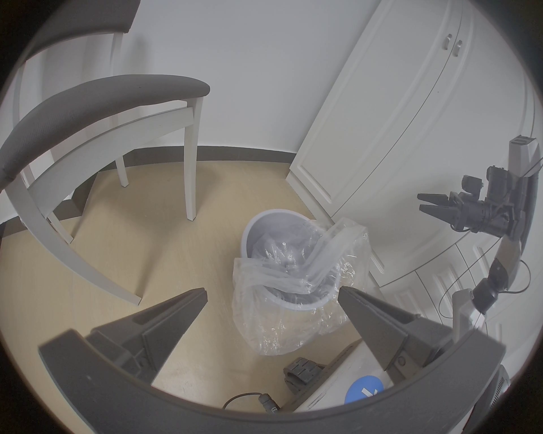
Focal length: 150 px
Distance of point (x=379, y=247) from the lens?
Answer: approximately 20.2 inches
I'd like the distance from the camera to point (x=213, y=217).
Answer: approximately 21.9 inches
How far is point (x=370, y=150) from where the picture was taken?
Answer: approximately 18.7 inches
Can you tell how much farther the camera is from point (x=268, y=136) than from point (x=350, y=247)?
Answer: approximately 22.2 inches
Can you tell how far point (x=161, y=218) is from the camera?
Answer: approximately 18.1 inches
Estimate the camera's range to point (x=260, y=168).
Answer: approximately 36.2 inches
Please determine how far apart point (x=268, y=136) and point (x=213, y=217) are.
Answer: approximately 24.6 inches
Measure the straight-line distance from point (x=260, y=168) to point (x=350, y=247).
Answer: approximately 30.6 inches
